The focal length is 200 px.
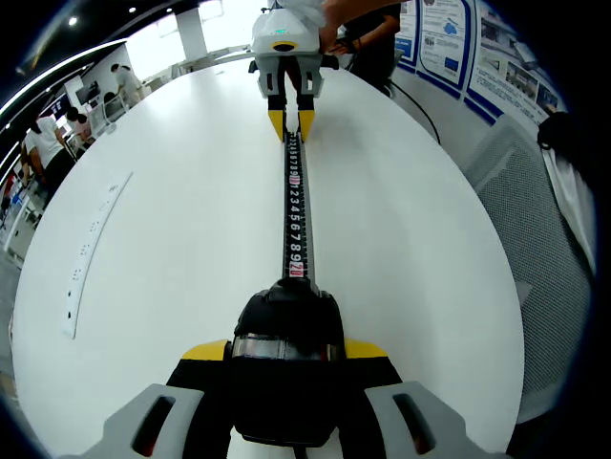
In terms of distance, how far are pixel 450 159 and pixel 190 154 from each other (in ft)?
1.43

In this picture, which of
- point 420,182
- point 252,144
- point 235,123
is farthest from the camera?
point 235,123

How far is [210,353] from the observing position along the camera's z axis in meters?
0.08

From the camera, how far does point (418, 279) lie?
0.15m

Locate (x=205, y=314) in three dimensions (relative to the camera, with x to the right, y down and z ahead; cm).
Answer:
(-7.0, 5.8, 14.7)

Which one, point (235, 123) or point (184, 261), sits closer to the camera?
point (184, 261)

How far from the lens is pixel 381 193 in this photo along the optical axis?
206 millimetres

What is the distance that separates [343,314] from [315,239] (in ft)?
0.23

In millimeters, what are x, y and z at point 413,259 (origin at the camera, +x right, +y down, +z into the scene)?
(112, 16, 163)

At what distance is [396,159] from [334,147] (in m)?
0.09

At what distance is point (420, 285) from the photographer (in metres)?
0.15

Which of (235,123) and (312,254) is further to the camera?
(235,123)

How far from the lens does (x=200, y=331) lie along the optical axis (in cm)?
13.9

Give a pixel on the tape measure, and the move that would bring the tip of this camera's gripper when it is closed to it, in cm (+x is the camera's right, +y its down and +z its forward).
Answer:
(287, 349), offset (-0.5, -1.8, -4.6)

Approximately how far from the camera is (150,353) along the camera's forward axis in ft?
0.41

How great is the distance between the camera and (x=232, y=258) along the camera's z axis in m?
0.17

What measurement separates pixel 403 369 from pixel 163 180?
352 mm

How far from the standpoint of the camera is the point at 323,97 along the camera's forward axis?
0.38 meters
